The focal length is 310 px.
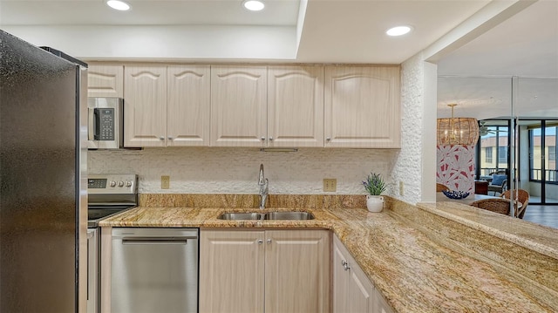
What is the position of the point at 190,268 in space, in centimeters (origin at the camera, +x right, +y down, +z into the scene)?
(-61, 78, 216)

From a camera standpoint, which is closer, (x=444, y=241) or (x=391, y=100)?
(x=444, y=241)

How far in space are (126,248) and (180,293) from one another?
49cm

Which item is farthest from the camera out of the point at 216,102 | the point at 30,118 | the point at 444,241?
the point at 216,102

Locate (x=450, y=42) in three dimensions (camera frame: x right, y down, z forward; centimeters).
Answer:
(99, -66, 180)

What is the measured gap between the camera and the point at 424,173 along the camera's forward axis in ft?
7.02

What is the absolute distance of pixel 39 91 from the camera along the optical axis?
2.82ft

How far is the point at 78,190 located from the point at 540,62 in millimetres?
3298

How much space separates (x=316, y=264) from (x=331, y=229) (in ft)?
0.90

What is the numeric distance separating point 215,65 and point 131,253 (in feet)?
4.94

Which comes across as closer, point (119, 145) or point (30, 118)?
point (30, 118)

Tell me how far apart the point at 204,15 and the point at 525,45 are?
7.37ft

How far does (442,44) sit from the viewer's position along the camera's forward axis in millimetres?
1881

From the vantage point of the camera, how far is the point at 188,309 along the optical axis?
217 cm

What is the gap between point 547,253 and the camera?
1123 millimetres

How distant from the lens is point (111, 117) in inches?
92.7

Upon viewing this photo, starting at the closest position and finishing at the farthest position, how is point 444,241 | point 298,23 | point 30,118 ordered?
point 30,118
point 444,241
point 298,23

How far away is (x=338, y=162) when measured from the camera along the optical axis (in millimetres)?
2801

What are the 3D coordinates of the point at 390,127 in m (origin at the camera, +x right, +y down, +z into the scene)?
(0.89, -0.23, 2.49)

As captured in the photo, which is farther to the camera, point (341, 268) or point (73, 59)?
point (341, 268)

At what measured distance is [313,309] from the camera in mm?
2160

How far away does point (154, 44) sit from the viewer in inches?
93.2

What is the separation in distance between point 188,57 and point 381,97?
5.05 ft
